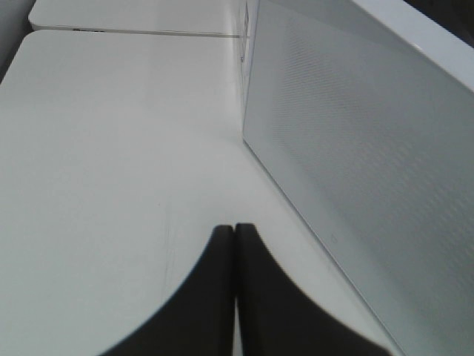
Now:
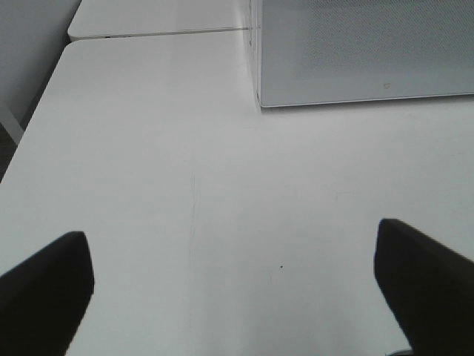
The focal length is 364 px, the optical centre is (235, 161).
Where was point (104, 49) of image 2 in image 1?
[71, 44]
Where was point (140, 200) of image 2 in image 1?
[102, 254]
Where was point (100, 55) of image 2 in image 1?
[66, 53]
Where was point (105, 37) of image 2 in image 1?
[74, 29]
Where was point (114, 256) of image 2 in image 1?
[67, 330]
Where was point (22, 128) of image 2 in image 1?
out of view
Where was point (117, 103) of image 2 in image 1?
[83, 119]
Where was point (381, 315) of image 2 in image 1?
out of view
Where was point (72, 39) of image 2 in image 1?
[34, 28]
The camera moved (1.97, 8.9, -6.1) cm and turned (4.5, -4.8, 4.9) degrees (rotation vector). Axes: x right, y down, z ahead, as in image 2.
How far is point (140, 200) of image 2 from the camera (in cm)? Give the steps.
Match in image 1: (102, 254)
Lens distortion: small
Corrected for the turn = (102, 254) rotated by (-4.5, 4.8, -4.9) degrees = (142, 292)
Parallax in y = 292 - 200 = 92 px
Pixels from centre = 292 - 161 = 131 px
Depth = (focal length * move down - pixels from centre * move ahead) / parallax = (364 * 8.9 - 131 * (-6.1)) / 92 = (3239.6 - (-799.1)) / 92 = 4038.7 / 92 = 43.9 cm
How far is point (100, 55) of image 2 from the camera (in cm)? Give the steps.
Match in image 1: (66, 53)
Lens distortion: small
Corrected for the turn = (66, 53) rotated by (-4.5, 4.8, -4.9) degrees = (98, 99)
Parallax in y = 99 - 55 = 44 px
Pixels from centre = 99 - 161 = -62 px
Depth = (focal length * move down - pixels from centre * move ahead) / parallax = (364 * 8.9 - (-62) * (-6.1)) / 44 = (3239.6 - 378.2) / 44 = 2861.4 / 44 = 65.0 cm
